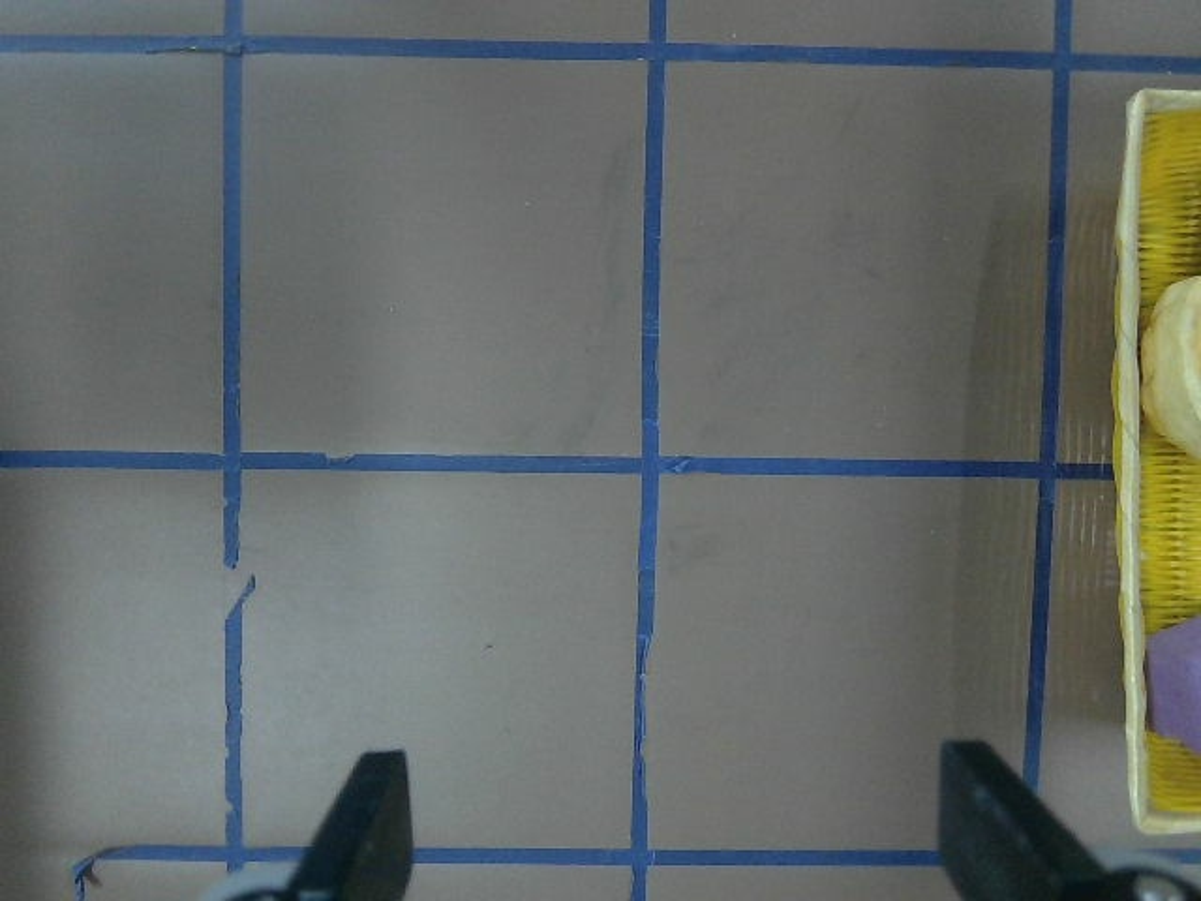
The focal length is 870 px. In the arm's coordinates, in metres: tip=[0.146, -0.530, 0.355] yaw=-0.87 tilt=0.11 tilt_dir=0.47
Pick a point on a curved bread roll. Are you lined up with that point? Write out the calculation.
Curved bread roll: at (1170, 338)
Going straight down, the gripper lands at: (616, 554)
Gap right in the picture ≈ 0.300 m
Gap up in the picture ≈ 0.114 m
Picture right, in the arm's axes = (cos(yaw), sin(yaw)) = (cos(-0.87), sin(-0.87)) = (0.645, -0.764)
Picture up, in the arm's axes = (-sin(yaw), cos(yaw)) = (0.764, 0.645)
Move = gap right * picture right + gap up * picture up = 0.300 * (0.645, -0.764) + 0.114 * (0.764, 0.645) = (0.281, -0.156) m
Target = tip + move = (0.146, -0.530) + (0.281, -0.156) = (0.427, -0.686) m
Length of the move = sqrt(0.281^2 + (-0.156)^2) = 0.321 m
Lined up (within 0.02 m)? 0.321 >= 0.02, so no
